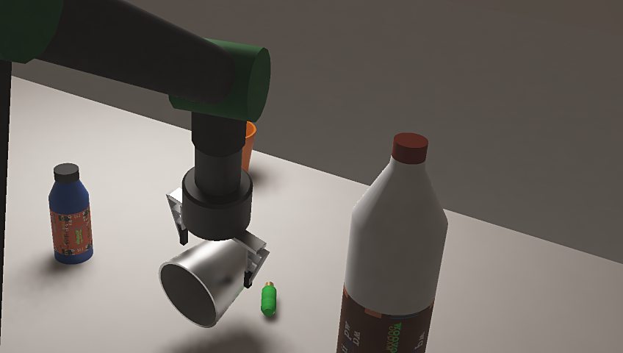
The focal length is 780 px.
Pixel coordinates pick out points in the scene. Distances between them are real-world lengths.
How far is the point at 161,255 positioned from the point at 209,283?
230mm

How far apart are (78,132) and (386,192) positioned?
806 millimetres

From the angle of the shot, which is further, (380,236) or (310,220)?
(310,220)

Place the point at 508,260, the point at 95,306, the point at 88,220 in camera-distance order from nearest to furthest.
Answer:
the point at 95,306 → the point at 88,220 → the point at 508,260

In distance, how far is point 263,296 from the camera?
0.94 meters

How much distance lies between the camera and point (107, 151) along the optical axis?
1.28 m

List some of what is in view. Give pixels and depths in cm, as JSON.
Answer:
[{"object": "cup", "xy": [212, 272], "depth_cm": 82.9}, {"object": "bottle", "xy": [70, 216], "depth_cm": 96.6}, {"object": "plug", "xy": [268, 299], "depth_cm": 93.5}]

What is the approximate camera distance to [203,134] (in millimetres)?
715

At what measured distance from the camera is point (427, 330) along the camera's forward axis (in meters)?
0.74

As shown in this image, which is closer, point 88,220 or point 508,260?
point 88,220

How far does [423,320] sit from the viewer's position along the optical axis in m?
0.73

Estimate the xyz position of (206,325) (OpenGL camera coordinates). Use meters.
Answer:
(-0.116, -0.164, -0.859)

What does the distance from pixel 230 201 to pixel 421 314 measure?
0.21m

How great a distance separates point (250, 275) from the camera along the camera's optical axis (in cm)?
83.4

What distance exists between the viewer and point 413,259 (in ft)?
2.23

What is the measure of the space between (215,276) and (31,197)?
44.1 cm

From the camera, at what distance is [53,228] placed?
982mm

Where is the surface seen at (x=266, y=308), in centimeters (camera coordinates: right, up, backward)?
(-5.4, -15.7, -92.6)
